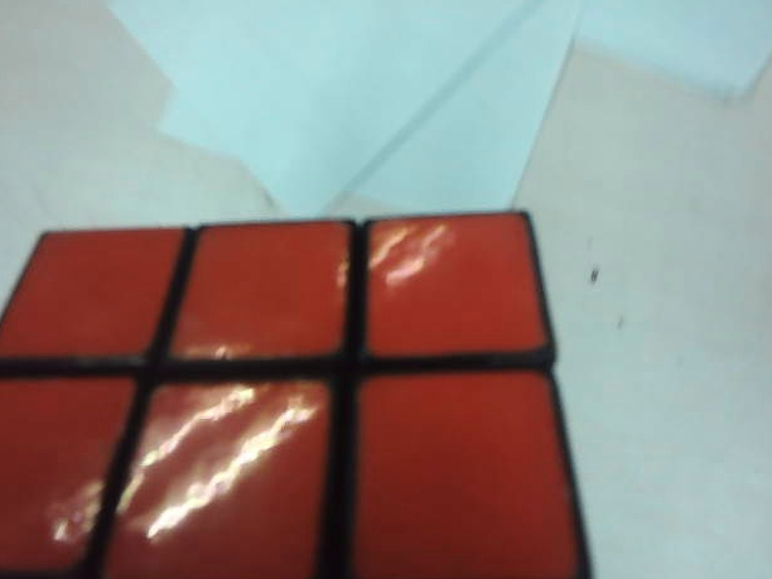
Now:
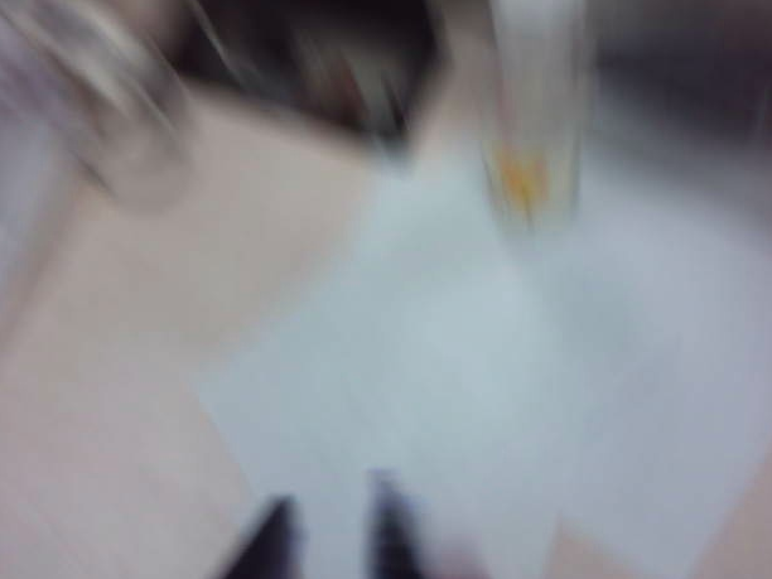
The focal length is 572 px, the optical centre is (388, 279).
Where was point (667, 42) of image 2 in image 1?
out of view
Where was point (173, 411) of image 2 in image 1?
[78, 34]
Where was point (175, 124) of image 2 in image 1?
out of view
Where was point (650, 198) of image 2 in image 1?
out of view
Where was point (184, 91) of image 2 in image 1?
out of view
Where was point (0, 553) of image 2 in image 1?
out of view
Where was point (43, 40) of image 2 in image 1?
out of view
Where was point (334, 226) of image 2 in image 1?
out of view
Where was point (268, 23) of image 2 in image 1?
out of view
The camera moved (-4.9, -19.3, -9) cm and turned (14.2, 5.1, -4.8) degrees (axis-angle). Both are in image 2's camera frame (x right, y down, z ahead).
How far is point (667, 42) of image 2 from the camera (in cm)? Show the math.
In image 1: out of view, so can't triangulate
Depth ≈ 43.2 cm
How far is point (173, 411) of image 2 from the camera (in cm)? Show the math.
In image 1: (78, 34)
Lens distortion: small
Without the rotation = (78, 34) rotated by (-14.2, -5.1, 4.8) degrees = (52, 155)
Shift in y = 155 - 411 = -256 px
Pixels from centre = 155 - 279 = -124 px
Depth = (focal length × move down - pixels from centre × move ahead) / shift = (572 × (-19.3) - (-124) × (-9)) / (-256) = (-11039.6 - 1116) / (-256) = -12155.6 / (-256) = 47.5 cm
